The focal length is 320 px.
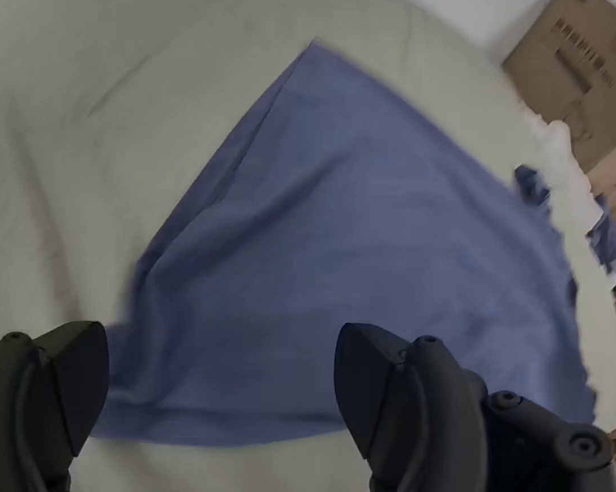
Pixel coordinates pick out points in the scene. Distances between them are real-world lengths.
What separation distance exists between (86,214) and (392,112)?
335 millimetres

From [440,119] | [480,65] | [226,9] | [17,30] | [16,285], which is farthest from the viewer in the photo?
[480,65]

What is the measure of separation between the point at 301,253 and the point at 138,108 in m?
0.17

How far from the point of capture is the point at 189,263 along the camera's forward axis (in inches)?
7.37

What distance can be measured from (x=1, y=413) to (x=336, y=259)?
0.715 ft

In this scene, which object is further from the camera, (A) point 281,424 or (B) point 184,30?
(B) point 184,30

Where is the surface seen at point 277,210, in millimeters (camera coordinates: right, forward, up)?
(-22, 233, 26)

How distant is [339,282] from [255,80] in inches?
8.08

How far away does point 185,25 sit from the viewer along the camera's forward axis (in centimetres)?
27.4

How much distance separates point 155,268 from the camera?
0.576ft

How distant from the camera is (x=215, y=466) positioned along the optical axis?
0.16 meters

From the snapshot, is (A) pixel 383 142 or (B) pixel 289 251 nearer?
(B) pixel 289 251

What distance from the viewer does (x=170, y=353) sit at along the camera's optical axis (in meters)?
0.16

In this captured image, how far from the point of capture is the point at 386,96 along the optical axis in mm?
365

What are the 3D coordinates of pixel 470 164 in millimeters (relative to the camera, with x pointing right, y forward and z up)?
(222, 396, 97)

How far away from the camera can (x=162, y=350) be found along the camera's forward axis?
6.37 inches

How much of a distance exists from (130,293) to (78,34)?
26.3 centimetres

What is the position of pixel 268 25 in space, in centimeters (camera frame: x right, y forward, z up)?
(-3.8, 33.9, 27.6)

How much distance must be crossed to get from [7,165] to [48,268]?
8.3 cm

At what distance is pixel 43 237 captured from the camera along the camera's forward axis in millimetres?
144

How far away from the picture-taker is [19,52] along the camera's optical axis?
0.17 metres

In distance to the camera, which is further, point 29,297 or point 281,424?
point 281,424

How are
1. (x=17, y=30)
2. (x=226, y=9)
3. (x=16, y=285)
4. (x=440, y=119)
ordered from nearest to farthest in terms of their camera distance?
(x=16, y=285) → (x=17, y=30) → (x=226, y=9) → (x=440, y=119)
